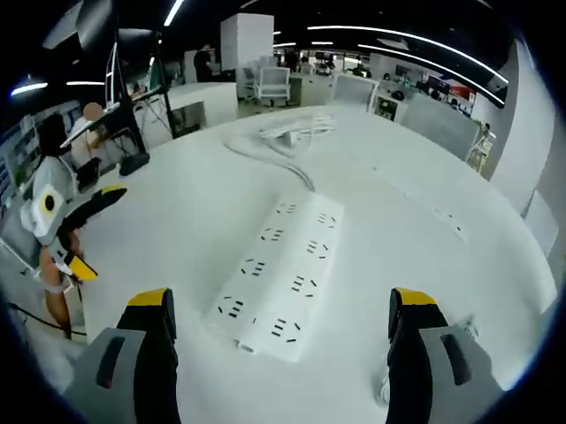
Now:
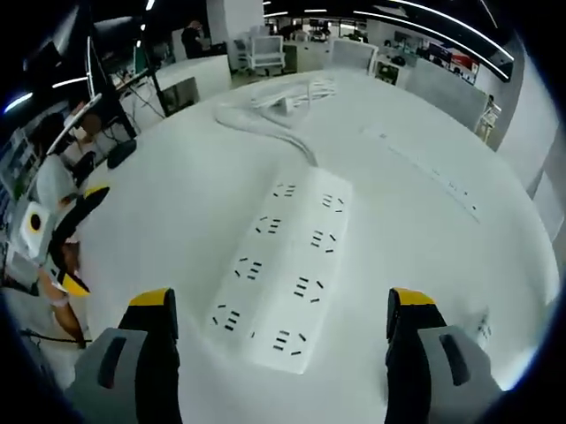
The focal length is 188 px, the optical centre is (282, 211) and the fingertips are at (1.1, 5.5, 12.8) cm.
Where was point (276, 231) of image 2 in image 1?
[278, 239]
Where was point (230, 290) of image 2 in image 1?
[237, 283]
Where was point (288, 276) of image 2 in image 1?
[287, 274]
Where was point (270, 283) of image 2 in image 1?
[271, 280]
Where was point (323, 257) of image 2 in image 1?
[316, 261]
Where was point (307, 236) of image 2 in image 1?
[304, 244]
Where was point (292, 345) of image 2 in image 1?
[288, 333]
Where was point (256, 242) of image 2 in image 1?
[261, 247]
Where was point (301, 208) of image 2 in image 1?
[299, 222]
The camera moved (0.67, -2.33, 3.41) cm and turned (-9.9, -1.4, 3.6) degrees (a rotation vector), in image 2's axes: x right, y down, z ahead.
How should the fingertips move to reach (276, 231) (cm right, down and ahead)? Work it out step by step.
Same point in image 1: (278, 239)
Lens distortion: small
Corrected for the turn = (278, 239) rotated by (9.9, 1.4, -3.6) degrees = (283, 206)
Disparity in y = 206 - 231 = -25 px
Pixels from centre = 206 - 211 = -5 px
Depth = (focal length * move down - pixels from centre * move ahead) / disparity = (188 * (-2.33) - (-5) * 3.41) / (-25) = (-438.04 - (-17.05)) / (-25) = -420.99 / (-25) = 16.8 cm
Right of the camera = (x - centre x) * depth / focal length = (276 - 282) * 16.8 / 188 = -0.5 cm
Down from the camera = (y - centre y) * depth / focal length = (231 - 211) * 16.8 / 188 = 1.8 cm
From the fingertips = (right, down, depth) - fingertips = (-0.5, 1.8, 16.8) - (1.1, 5.5, 12.8) = (-1.6, -3.7, 4.0) cm
Is that point where the fingertips would close? no
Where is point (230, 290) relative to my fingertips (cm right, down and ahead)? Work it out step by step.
Same point in image 1: (237, 283)
Lens distortion: small
Corrected for the turn = (237, 283) rotated by (9.9, 1.4, -3.6) degrees = (247, 250)
Disparity in y = 250 - 290 = -40 px
Pixels from centre = 250 - 211 = 39 px
Depth = (focal length * move down - pixels from centre * move ahead) / disparity = (188 * (-2.33) - 39 * 3.41) / (-40) = (-438.04 - 132.99) / (-40) = -571.03 / (-40) = 14.3 cm
Right of the camera ~ -4.3 cm
Down from the camera ~ 6.6 cm
From the fingertips = (right, down, depth) - fingertips = (-4.3, 6.6, 14.3) - (1.1, 5.5, 12.8) = (-5.4, 1.1, 1.5) cm
Is that point where the fingertips would close? no
